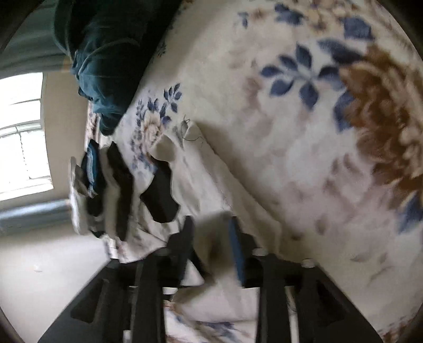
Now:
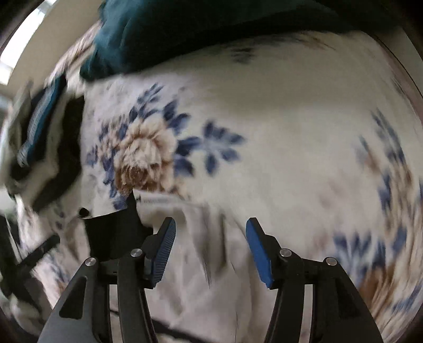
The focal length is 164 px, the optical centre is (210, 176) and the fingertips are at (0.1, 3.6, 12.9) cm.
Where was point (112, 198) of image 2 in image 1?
[151, 171]
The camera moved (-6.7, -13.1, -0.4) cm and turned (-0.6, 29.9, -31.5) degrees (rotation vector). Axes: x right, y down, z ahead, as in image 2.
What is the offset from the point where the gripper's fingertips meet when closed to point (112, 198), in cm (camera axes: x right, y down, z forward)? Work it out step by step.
Match in image 1: (151, 171)
Lens distortion: large, but it mostly cancels out here
Without the rotation = (151, 171) rotated by (0.6, -29.9, 31.5) degrees = (43, 94)
Disparity in y = 94 − 198 = -104 px
Pixels from centre = 94 − 176 = -82 px
Depth = (focal length × move down − pixels from centre × move ahead) ÷ disparity = (164 × (-13.1) − (-82) × (-0.4)) ÷ (-104) = (-2148.4 − 32.8) ÷ (-104) = -2181.2 ÷ (-104) = 21.0 cm
Right of the camera ≈ -14.5 cm
Down from the camera ≈ 3.2 cm
From the fingertips = (right, down, depth) − fingertips = (-14.5, 3.2, 21.0) − (0.1, 3.6, 12.9) = (-14.6, -0.4, 8.1) cm
Would the fingertips close on that exact spot? no
